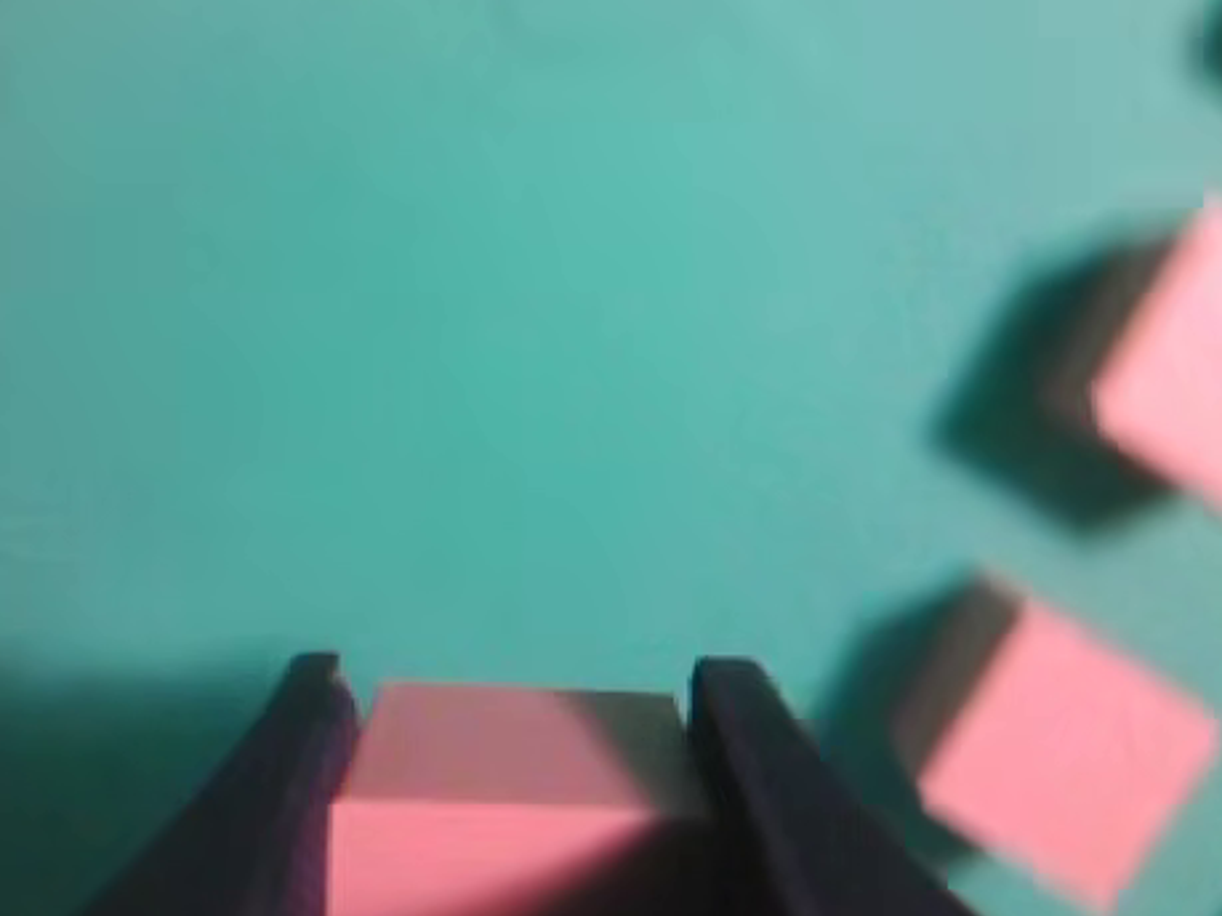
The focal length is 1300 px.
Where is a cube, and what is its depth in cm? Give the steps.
Location: (1044, 746)
Endpoints: (982, 844), (1109, 644)
Size in the image = sqrt((1109 - 982)^2 + (844 - 644)^2) = 237 px
Actual size: about 3.3 cm
Depth = focal length * actual size / size in the image = 1300 * 3.3 / 237 = 18.1 cm
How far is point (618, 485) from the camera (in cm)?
21.4
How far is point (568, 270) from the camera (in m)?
0.21
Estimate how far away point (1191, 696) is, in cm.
20.8
